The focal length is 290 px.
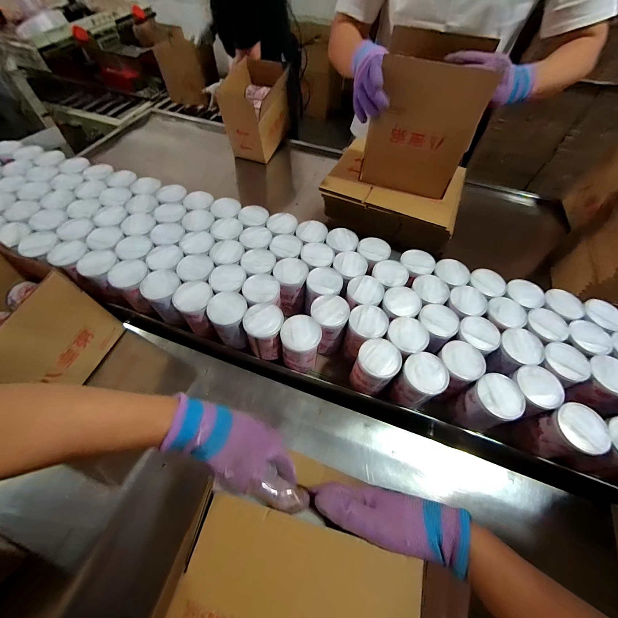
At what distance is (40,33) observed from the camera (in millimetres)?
1097

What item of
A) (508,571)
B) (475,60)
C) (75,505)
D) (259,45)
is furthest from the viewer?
(259,45)

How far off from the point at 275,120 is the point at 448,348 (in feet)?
2.737

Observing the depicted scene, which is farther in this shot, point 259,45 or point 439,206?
point 259,45

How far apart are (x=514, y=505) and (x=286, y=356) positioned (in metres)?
0.423

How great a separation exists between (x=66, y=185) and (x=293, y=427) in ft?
2.255

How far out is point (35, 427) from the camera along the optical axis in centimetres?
20.0

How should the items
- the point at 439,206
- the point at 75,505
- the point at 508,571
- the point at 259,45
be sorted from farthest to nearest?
1. the point at 259,45
2. the point at 439,206
3. the point at 75,505
4. the point at 508,571

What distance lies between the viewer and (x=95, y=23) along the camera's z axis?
122.7 cm

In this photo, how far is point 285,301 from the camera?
0.539 metres

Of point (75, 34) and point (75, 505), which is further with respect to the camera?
point (75, 34)

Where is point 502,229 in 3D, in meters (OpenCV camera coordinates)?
(0.524, -0.214, 0.778)

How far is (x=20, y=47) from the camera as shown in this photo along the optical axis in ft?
3.750

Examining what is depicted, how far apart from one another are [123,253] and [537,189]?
183.4 cm

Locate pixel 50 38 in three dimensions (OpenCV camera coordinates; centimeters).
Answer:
(-98.5, -103.3, 109.8)

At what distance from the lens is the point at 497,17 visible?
0.564 meters

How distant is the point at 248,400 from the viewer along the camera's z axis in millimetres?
535

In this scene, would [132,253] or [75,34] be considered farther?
[75,34]

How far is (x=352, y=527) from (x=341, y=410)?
275 millimetres

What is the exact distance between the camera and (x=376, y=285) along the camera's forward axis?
0.512 m

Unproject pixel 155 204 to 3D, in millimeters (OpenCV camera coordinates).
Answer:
(-322, -219, 605)

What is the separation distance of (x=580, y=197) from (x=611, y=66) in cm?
81.6

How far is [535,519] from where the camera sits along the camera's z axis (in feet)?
1.446
